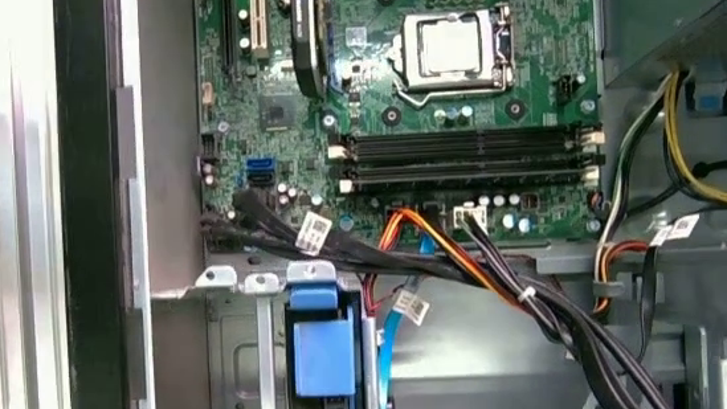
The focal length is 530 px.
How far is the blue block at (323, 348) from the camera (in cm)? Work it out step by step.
Physical size ≈ 2.7 cm
Edge pixels: (322, 320), (325, 396)
Size in pixels = sqrt((325 - 322)^2 + (396 - 320)^2) = 76 px
Depth = focal length * physical size / size in pixels = 530 * 2.7 / 76 = 18.8 cm
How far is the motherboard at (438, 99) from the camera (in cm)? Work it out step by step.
Physical size ≈ 24.4 cm
Edge pixels: (199, 99), (597, 99)
Size in pixels = 597 - 199 = 398 px
Depth = focal length * physical size / size in pixels = 530 * 24.4 / 398 = 32.5 cm
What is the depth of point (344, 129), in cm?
32.4
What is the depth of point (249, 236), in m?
0.276
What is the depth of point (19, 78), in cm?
35.6
